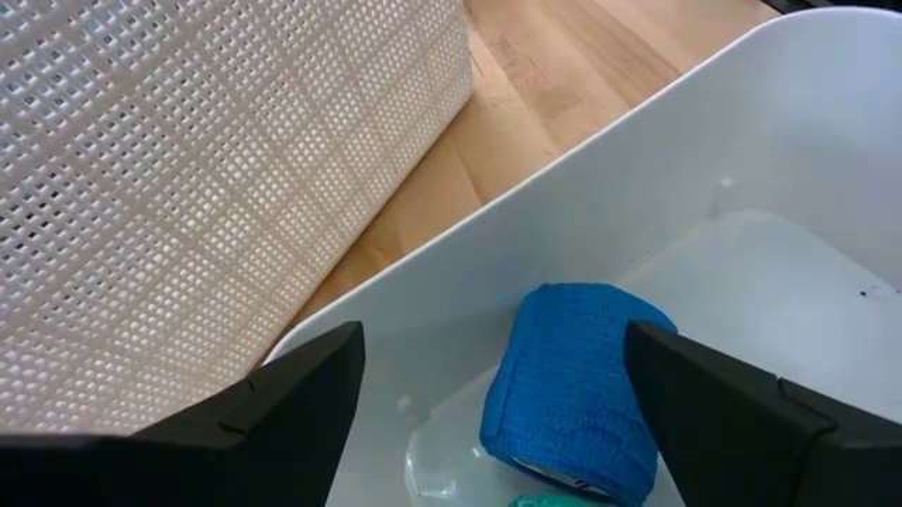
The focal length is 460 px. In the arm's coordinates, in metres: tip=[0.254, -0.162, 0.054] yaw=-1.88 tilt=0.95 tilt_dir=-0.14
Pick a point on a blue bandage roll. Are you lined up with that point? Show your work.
Blue bandage roll: pixel (572, 395)
Where the gripper would land if lowered vertically: (513, 376)
Gap right in the image: about 0.016 m
Gap up in the image: about -0.007 m
Image right, in the arm's axes = (cos(yaw), sin(yaw)) = (cos(-1.88), sin(-1.88)) = (-0.304, -0.953)
Image up, in the arm's axes = (-sin(yaw), cos(yaw)) = (0.953, -0.304)
Move = gap right * image right + gap up * image up = 0.016 * (-0.304, -0.953) + (-0.007) * (0.953, -0.304) = (-0.012, -0.013) m
Goal = tip + move = (0.254, -0.162) + (-0.012, -0.013) = (0.242, -0.175) m
Length of the move = sqrt((-0.012)^2 + (-0.013)^2) = 0.018 m
Lined up (within 0.02 m)? 0.018 < 0.02, so yes
